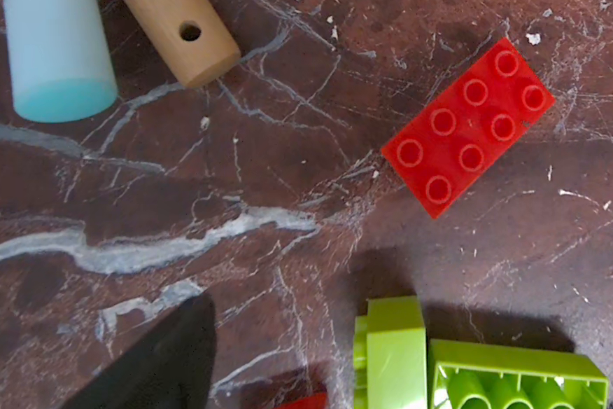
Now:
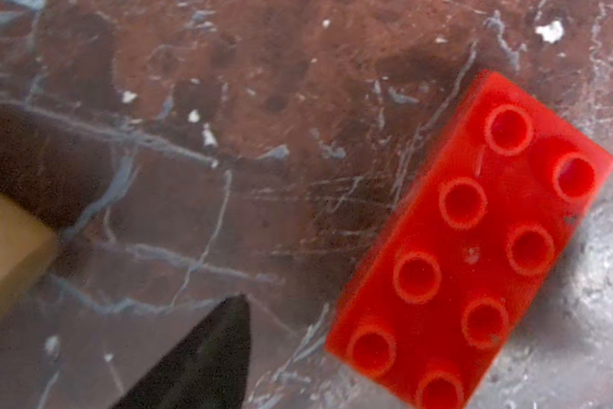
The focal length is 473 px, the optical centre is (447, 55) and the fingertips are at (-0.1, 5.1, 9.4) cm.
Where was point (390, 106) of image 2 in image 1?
[438, 49]
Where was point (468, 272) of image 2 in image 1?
[468, 129]
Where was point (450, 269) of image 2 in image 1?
[460, 125]
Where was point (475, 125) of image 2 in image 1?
[489, 58]
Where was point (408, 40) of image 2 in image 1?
[457, 17]
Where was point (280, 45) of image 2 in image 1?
out of view
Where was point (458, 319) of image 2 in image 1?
[458, 151]
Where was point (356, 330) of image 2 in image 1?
[404, 140]
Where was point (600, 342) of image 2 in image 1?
[521, 223]
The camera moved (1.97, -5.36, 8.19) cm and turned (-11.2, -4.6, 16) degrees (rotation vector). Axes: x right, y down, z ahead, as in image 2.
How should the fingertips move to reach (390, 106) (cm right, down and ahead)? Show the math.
Match in image 1: (438, 49)
Lens distortion: small
Corrected for the turn = (438, 49) rotated by (11.2, 4.6, -16) degrees = (461, -46)
Shift in y = -46 − 106 = -152 px
Pixels from centre = -46 − 55 = -101 px
Depth = (focal length × move down − pixels from centre × move ahead) ÷ shift = (473 × (-5.36) − (-101) × 8.19) ÷ (-152) = (-2535.28 − (-827.19)) ÷ (-152) = -1708.09 ÷ (-152) = 11.2 cm
Right of the camera = (x − centre x) × depth ÷ focal length = (390 − 447) × 11.2 ÷ 473 = -1.3 cm
Down from the camera = (y − centre y) × depth ÷ focal length = (106 − 55) × 11.2 ÷ 473 = 1.2 cm
Offset = (right, down, depth) − fingertips = (-1.3, 1.2, 11.2) − (-0.1, 5.1, 9.4) = (-1.2, -3.9, 1.8) cm
Between the fingers? no
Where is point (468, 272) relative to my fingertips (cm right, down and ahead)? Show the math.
Match in image 1: (468, 129)
Lens distortion: small
Corrected for the turn = (468, 129) rotated by (11.2, 4.6, -16) degrees = (512, 23)
Shift in y = 23 − 272 = -249 px
Pixels from centre = 23 − 55 = -32 px
Depth = (focal length × move down − pixels from centre × move ahead) ÷ shift = (473 × (-5.36) − (-32) × 8.19) ÷ (-249) = (-2535.28 − (-262.08)) ÷ (-249) = -2273.2 ÷ (-249) = 9.1 cm
Right of the camera ≈ 0.4 cm
Down from the camera ≈ 3.9 cm
Offset = (right, down, depth) − fingertips = (0.4, 3.9, 9.1) − (-0.1, 5.1, 9.4) = (0.5, -1.2, -0.3) cm
Between the fingers? maybe
